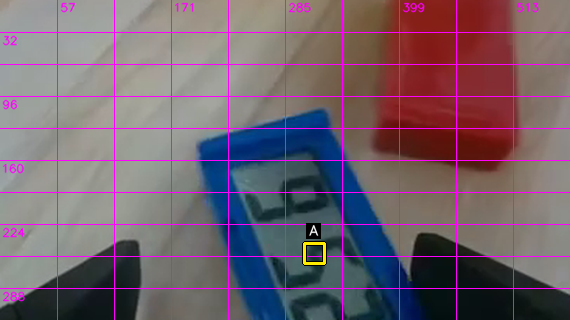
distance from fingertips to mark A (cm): 0.7
